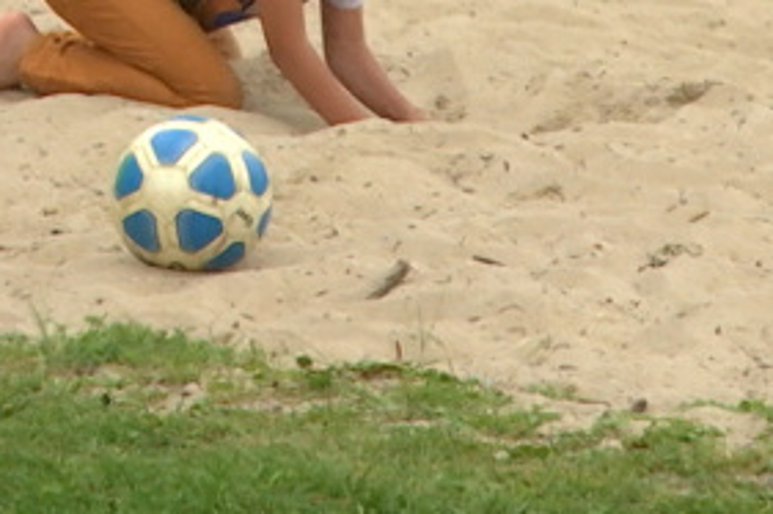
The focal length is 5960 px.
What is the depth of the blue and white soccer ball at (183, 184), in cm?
1100.1
